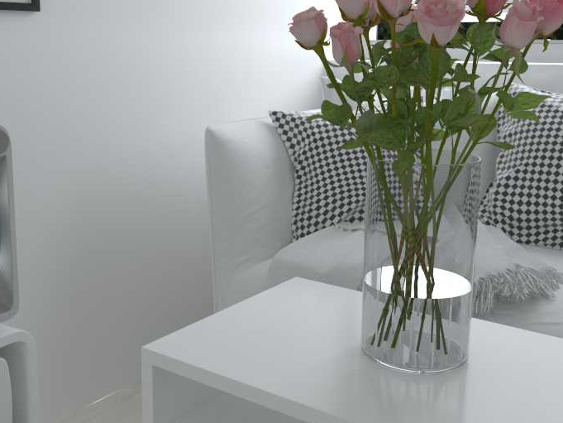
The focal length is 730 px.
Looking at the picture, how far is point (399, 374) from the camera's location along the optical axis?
1.09 meters

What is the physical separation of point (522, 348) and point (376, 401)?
0.32m

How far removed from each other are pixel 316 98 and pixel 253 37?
47 cm

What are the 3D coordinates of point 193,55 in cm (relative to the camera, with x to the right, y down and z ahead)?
(-26, -47, 217)

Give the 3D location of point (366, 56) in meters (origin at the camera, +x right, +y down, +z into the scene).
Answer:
(0.34, -0.62, 2.94)

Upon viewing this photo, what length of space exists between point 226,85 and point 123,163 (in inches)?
19.7

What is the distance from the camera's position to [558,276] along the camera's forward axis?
1.70m

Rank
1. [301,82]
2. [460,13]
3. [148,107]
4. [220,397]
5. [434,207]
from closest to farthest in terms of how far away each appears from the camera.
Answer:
[460,13] → [434,207] → [220,397] → [148,107] → [301,82]

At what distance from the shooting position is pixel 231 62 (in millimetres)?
2329

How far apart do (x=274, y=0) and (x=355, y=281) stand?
1173mm

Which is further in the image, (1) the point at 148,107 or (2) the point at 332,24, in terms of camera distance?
(2) the point at 332,24

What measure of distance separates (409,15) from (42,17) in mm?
947

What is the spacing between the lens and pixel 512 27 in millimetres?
909

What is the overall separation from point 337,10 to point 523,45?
6.54 feet

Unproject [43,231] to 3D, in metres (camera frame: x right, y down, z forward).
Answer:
(-0.59, 0.05, 1.80)

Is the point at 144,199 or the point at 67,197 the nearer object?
the point at 67,197

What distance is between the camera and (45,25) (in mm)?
1710

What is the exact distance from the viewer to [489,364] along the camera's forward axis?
3.72 ft

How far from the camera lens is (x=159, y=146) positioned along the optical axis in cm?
211

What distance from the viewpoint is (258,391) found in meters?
1.03

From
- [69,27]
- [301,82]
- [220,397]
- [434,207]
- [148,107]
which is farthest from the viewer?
[301,82]

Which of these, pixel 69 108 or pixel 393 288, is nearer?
pixel 393 288

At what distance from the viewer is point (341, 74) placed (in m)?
2.86
